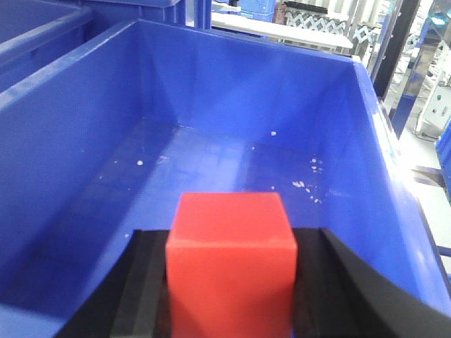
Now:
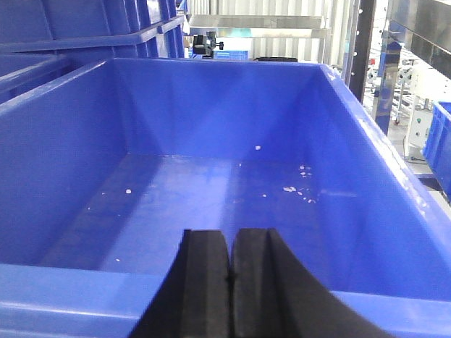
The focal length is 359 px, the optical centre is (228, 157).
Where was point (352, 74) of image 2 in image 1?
[384, 59]
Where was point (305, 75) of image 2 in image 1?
[336, 70]
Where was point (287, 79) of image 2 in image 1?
[316, 71]
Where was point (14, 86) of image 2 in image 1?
[36, 46]
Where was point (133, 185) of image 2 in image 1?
[145, 157]
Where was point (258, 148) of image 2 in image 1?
[273, 133]
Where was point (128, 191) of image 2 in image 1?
[140, 163]
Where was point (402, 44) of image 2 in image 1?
[441, 37]
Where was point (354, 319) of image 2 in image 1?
on the gripper
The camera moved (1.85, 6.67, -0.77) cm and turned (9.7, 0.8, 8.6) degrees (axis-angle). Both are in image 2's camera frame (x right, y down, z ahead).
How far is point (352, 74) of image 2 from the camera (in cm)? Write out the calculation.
Same point in image 1: (384, 59)
Lens distortion: small
Corrected for the turn = (384, 59) rotated by (-9.7, -0.8, -8.6) degrees = (361, 101)
Shift in y = 101 - 74 = 27 px
Pixels from centre = 101 - 157 = -56 px
Depth = (focal length * move down - pixels from centre * move ahead) / shift = (359 * 6.67 - (-56) * (-0.77)) / 27 = (2394.53 - 43.12) / 27 = 2351.41 / 27 = 87.1 cm
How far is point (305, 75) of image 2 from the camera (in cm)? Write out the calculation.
Same point in image 1: (336, 70)
Lens distortion: small
Corrected for the turn = (336, 70) rotated by (-9.7, -0.8, -8.6) degrees = (318, 118)
Shift in y = 118 - 75 = 43 px
Pixels from centre = 118 - 157 = -39 px
Depth = (focal length * move down - pixels from centre * move ahead) / shift = (359 * 6.67 - (-39) * (-0.77)) / 43 = (2394.53 - 30.03) / 43 = 2364.5 / 43 = 55.0 cm
